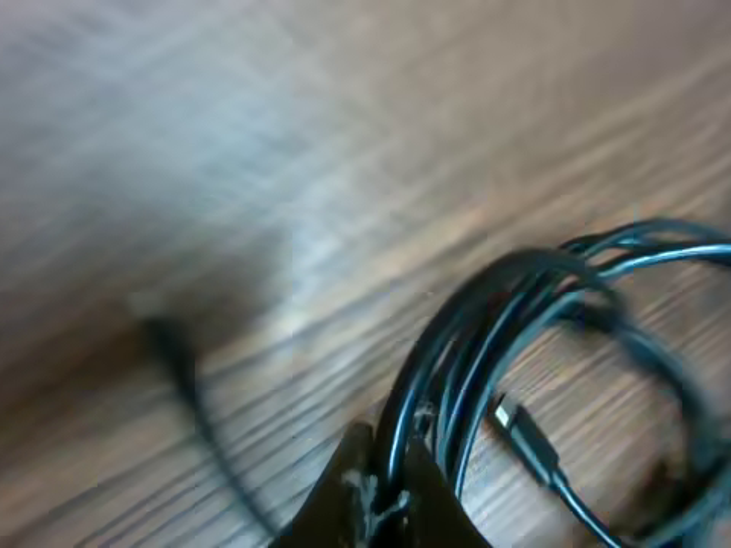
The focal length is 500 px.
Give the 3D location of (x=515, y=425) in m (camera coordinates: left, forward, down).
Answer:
(-0.048, 0.156, 0.048)

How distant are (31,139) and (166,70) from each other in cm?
3.4

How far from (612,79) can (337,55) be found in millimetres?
100

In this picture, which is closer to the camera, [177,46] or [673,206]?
[177,46]

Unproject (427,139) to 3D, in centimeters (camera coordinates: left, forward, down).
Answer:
(-1.9, 14.6, -4.0)

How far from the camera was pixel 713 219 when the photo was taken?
0.611ft

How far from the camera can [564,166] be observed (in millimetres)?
163

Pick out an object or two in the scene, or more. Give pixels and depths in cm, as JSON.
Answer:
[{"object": "small plug", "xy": [520, 436], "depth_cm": 15.6}, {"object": "coil", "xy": [512, 299], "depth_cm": 14.5}]

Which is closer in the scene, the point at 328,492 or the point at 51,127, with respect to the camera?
the point at 328,492

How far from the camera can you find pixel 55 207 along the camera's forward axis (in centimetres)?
11.7

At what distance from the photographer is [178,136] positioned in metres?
0.125

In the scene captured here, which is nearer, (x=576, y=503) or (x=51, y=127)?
(x=51, y=127)

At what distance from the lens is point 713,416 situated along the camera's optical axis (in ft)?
0.618

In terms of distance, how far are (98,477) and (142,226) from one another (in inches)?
2.43

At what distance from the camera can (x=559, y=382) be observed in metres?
0.165

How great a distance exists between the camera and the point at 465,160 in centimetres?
15.0

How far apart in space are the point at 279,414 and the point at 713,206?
180mm

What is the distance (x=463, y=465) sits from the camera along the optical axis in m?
0.136
